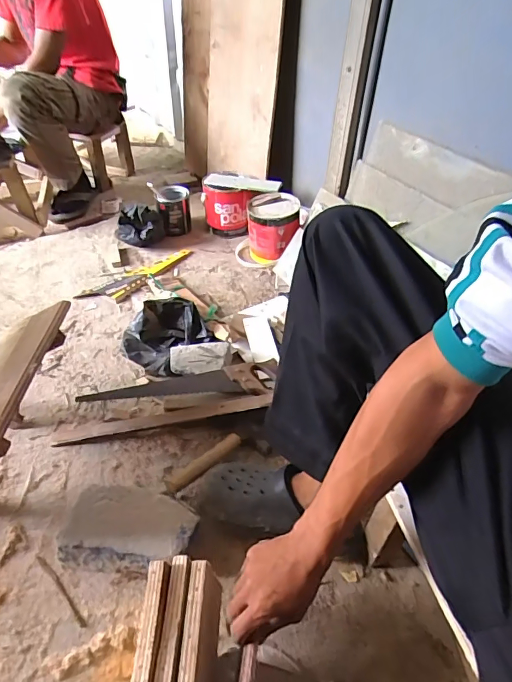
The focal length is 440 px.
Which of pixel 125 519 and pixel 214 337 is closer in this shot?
pixel 125 519

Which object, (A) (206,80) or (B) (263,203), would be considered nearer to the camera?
(B) (263,203)

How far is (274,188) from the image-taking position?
1342 millimetres

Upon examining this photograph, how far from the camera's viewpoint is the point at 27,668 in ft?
1.995

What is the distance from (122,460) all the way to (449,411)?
640 mm

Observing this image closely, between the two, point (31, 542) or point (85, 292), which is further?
point (85, 292)

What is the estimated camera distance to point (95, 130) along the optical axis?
5.035ft

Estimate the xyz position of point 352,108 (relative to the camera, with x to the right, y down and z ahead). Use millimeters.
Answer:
(251, -602, 1137)

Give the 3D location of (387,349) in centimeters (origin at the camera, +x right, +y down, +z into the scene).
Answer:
(15.4, 1.0, 51.1)

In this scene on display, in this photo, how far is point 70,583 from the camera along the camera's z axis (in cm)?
68.4

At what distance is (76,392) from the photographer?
3.090 feet

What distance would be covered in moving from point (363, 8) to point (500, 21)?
420mm

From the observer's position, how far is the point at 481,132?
33.48 inches

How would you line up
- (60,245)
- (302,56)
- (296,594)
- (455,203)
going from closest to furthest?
(296,594), (455,203), (60,245), (302,56)

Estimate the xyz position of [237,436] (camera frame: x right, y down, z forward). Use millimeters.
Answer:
(-36, 181, 831)

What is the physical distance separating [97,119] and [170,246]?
1.792 ft

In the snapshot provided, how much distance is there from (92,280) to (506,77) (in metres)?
1.057

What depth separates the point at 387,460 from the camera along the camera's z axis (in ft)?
1.392

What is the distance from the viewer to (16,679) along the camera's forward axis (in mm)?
599

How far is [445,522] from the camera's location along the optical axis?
436mm

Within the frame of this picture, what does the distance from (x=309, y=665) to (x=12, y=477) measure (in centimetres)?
59.7

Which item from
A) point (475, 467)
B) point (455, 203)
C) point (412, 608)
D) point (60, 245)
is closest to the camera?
point (475, 467)

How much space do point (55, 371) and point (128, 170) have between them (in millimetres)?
1196
